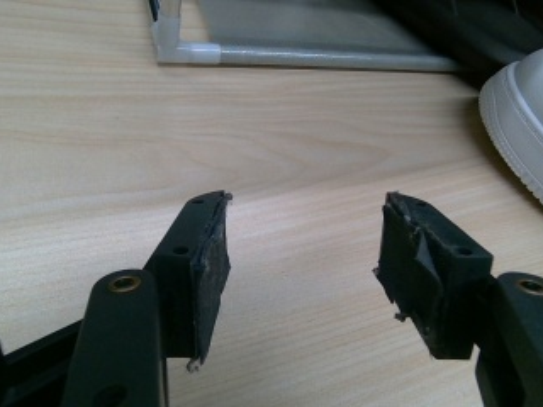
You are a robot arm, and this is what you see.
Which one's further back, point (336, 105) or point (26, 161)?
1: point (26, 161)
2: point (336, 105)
2: point (336, 105)
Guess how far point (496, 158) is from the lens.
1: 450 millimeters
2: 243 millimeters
2: 243 millimeters
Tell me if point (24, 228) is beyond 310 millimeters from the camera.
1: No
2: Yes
1: No
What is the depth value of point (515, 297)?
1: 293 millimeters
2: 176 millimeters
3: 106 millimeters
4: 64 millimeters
4: 64 millimeters
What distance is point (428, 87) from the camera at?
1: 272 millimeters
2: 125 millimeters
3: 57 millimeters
1: 272 millimeters
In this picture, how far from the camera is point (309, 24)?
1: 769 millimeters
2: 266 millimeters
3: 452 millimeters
2: 266 millimeters
